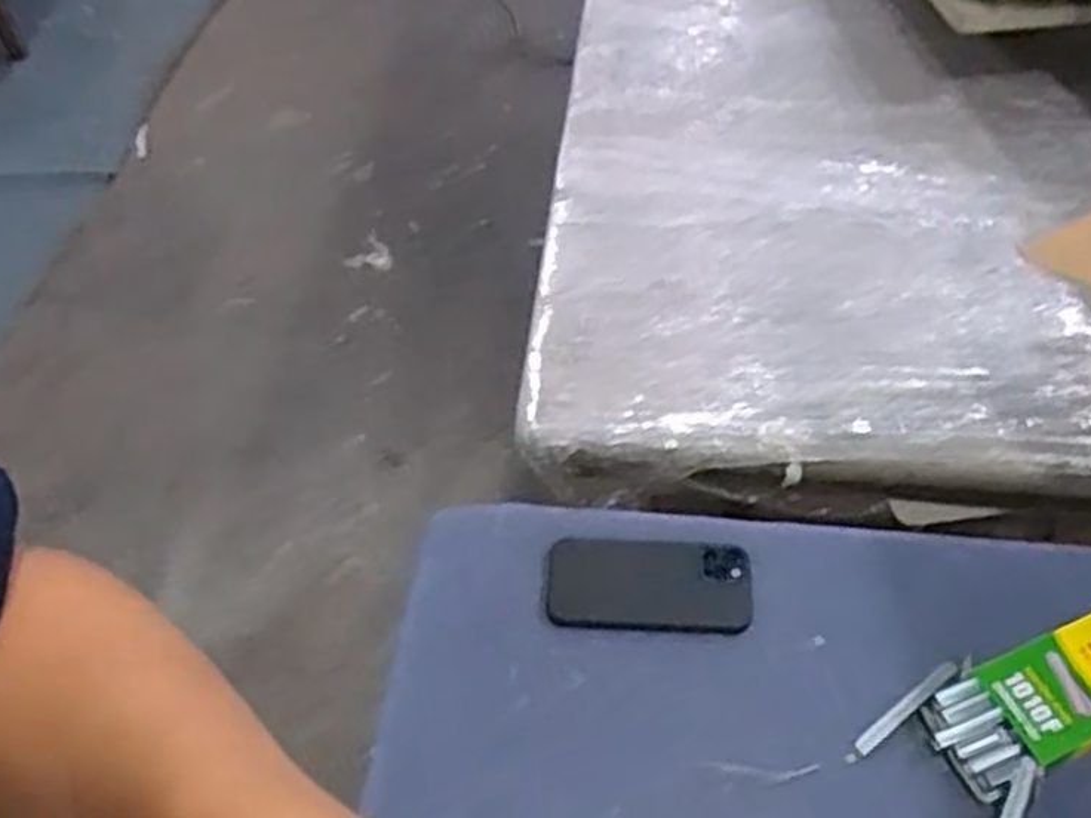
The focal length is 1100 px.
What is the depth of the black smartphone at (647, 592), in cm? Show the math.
Edge pixels: (544, 580), (752, 590)
Actual size across the view ≈ 15.4 cm
Apparent size = √((752 − 544)² + (590 − 580)²) = 208 px
Depth = focal length × actual size / apparent size = 1100 × 15.4 / 208 = 81.4 cm
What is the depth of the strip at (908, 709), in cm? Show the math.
Edge pixels: (855, 752), (954, 662)
Actual size across the view ≈ 9.2 cm
Apparent size = √((954 − 855)² + (752 − 662)²) = 134 px
Depth = focal length × actual size / apparent size = 1100 × 9.2 / 134 = 75.5 cm
